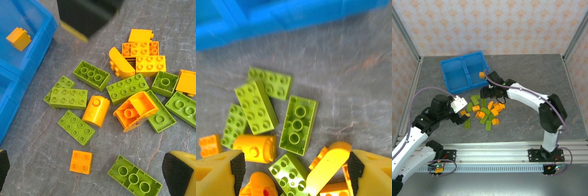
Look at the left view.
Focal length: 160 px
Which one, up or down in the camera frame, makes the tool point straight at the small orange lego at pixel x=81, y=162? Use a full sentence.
To be aimed dead at the small orange lego at pixel x=81, y=162, I should move in my camera view down.
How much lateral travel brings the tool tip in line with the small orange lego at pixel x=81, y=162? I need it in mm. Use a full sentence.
The left/right gap between the gripper fingers and the small orange lego at pixel x=81, y=162 measures 7 mm left.
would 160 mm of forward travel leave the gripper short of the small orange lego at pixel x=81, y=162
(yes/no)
No.
